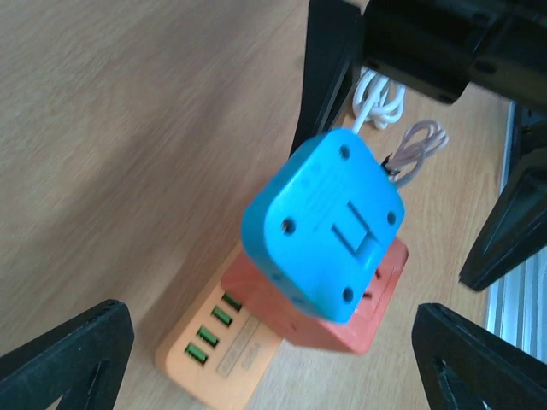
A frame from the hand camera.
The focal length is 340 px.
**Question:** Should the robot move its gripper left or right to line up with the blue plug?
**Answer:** Right

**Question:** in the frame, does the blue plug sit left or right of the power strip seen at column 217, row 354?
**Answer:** Right

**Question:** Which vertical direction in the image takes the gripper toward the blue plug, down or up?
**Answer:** Up

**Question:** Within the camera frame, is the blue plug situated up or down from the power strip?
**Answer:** Up

